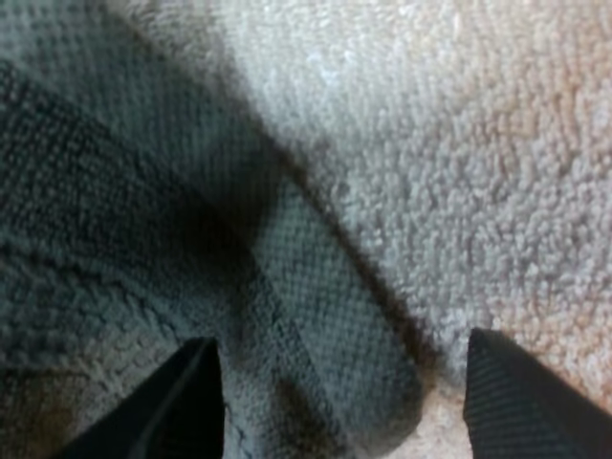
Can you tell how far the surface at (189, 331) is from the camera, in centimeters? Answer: 14.1 centimeters
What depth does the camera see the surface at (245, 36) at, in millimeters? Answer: 128 millimeters
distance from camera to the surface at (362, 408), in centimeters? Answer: 13.2 centimeters
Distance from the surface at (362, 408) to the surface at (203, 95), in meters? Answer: 0.079 meters
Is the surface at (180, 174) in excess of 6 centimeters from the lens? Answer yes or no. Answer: yes
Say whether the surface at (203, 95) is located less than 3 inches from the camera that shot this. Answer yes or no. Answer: no
